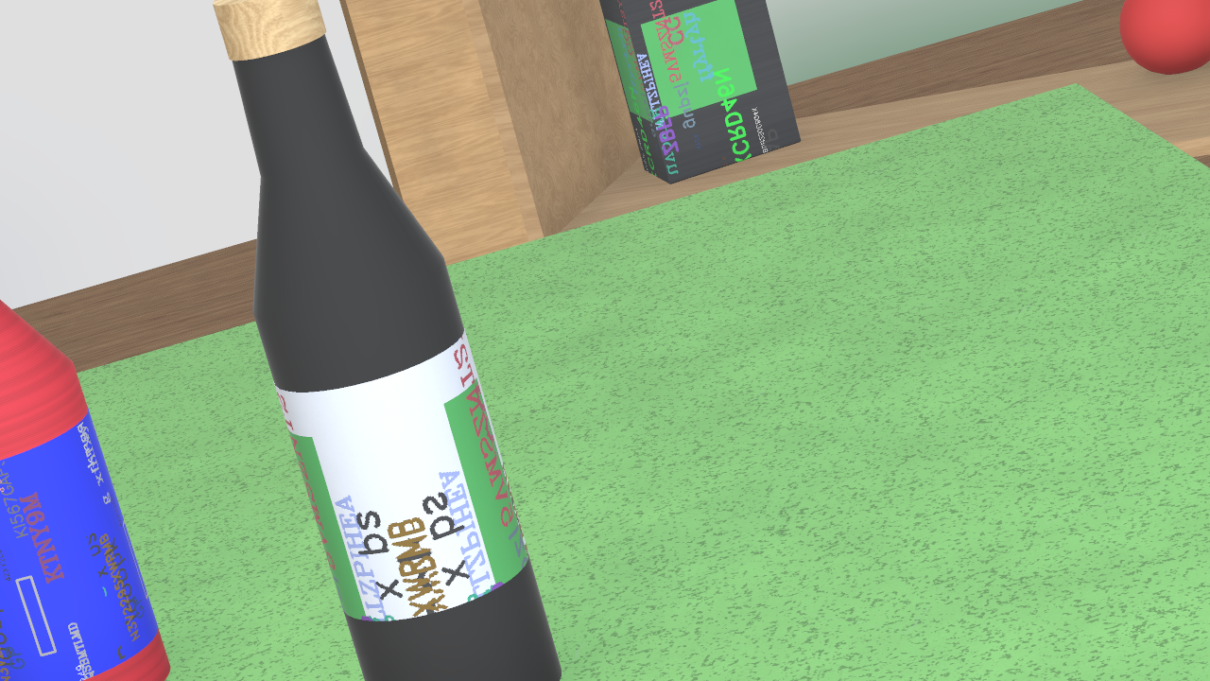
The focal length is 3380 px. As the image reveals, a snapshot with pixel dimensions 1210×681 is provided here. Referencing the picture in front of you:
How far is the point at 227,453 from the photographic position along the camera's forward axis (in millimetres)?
1392

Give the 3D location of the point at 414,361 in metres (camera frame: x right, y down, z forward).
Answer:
(-0.056, 0.006, 1.003)

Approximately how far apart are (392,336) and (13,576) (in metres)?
0.190

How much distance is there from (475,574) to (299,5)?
179 millimetres

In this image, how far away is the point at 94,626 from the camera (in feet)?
3.681

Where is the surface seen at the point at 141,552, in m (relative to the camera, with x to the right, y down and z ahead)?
(-0.177, 0.081, 1.292)

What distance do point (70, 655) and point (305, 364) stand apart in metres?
0.176

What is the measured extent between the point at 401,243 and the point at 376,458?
2.53 inches

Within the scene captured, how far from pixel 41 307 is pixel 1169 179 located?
12.940 feet

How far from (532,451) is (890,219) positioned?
0.256m

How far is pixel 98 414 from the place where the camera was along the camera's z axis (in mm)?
1505

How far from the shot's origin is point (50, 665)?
1.120 meters

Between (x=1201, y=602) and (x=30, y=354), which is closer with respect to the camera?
(x=1201, y=602)

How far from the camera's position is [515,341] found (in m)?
1.439

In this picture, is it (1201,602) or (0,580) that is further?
(0,580)

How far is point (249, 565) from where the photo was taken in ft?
4.080

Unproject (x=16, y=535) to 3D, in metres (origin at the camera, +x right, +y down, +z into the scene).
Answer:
(-0.193, 0.064, 1.107)

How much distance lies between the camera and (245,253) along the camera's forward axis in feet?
17.039

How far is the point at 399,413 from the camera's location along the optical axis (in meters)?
1.004

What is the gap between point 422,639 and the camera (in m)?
1.023

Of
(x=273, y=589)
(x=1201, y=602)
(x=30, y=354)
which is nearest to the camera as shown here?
(x=1201, y=602)

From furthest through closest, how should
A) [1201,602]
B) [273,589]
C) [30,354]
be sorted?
1. [273,589]
2. [30,354]
3. [1201,602]

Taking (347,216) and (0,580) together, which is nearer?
(347,216)
